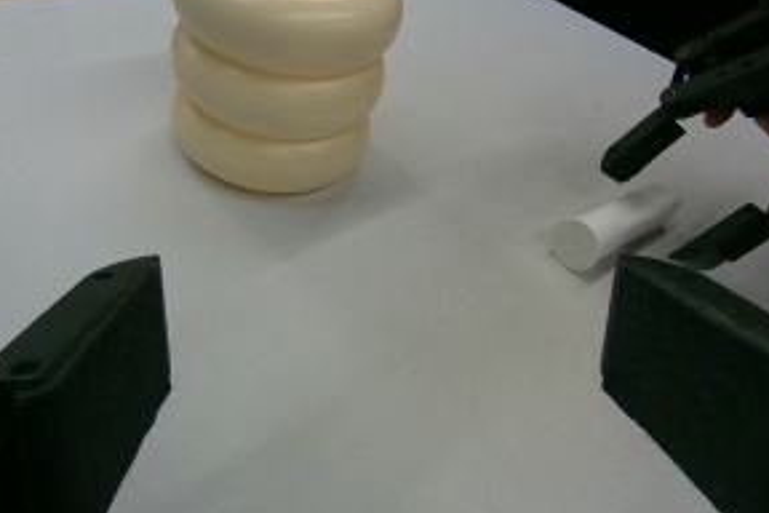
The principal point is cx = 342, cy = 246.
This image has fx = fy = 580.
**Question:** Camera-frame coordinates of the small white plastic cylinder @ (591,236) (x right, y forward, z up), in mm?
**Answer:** 123, 286, 5

